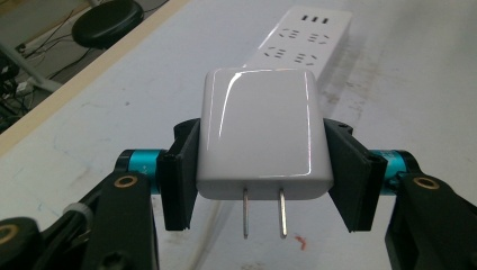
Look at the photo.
Set the gripper width for the white plug adapter at pixel <263, 156>: how wide is it? (Unit: cm) Just the number.
4.9
the depth at the white plug adapter at pixel <263, 156>? (Unit: cm) Just the number.
9.2
How far does the power strip at pixel <302, 43> lie from the point of view of this shot? (Unit: cm) Just the number.
29.9
